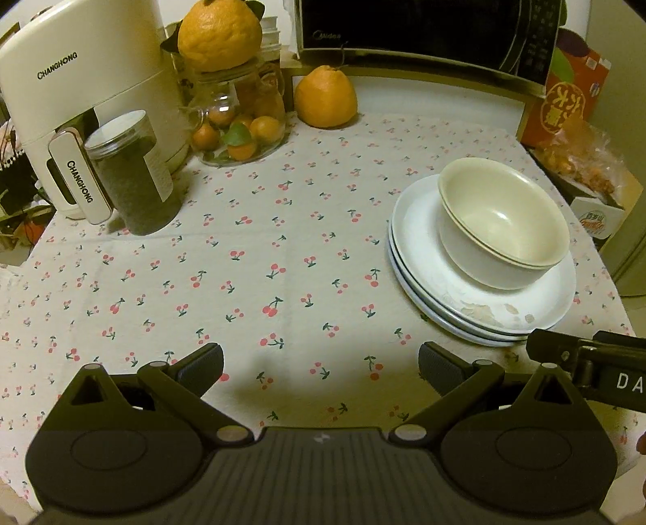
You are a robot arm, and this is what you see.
Is the microwave located at (425, 31) nearer than 20 cm to the camera or not? Answer yes or no.
=> No.
How much more remote from the camera is the spot at (191, 170) than the spot at (128, 382)?
=> 28.5 cm.
Please tell me the depth of the dark-filled jar located at (132, 173) as seen from the camera.
=> 23.7 cm.
the spot at (292, 303) further than 36 cm from cam
Answer yes or no.
=> No.
